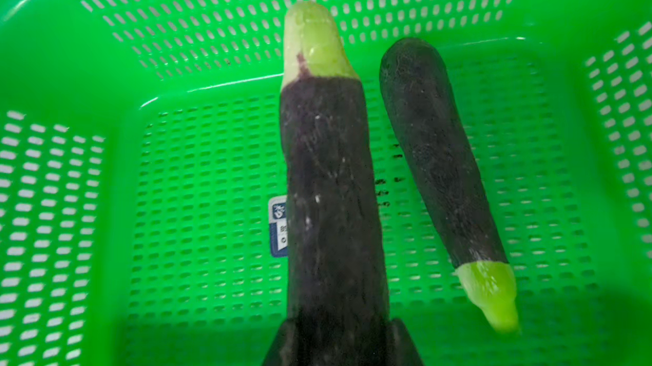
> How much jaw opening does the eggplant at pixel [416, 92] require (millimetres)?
about 33 millimetres
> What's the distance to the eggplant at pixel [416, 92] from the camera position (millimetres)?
about 199 millimetres
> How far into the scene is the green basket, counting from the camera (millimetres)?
about 208 millimetres
